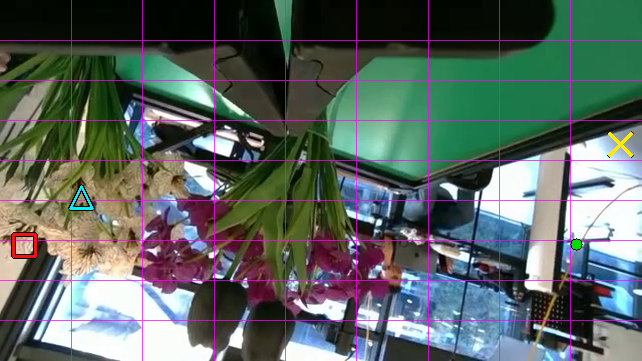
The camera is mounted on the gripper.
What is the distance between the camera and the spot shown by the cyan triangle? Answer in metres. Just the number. 0.22
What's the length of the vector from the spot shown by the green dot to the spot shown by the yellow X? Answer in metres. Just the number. 1.87
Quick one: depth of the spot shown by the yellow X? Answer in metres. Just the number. 2.10
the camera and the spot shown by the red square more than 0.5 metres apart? no
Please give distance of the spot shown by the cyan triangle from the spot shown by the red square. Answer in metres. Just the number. 0.05
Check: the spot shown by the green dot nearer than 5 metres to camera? yes
